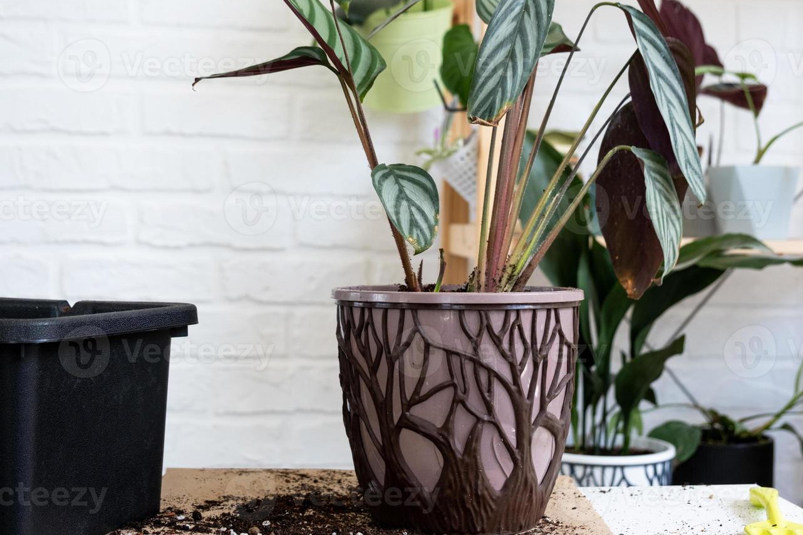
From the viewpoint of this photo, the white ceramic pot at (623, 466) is 1.46 m away.
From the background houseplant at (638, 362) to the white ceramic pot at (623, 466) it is 0.12 m.
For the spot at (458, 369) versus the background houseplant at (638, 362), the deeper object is the background houseplant at (638, 362).
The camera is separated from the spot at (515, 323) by 1.10 m.
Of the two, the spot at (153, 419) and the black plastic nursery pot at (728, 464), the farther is the black plastic nursery pot at (728, 464).
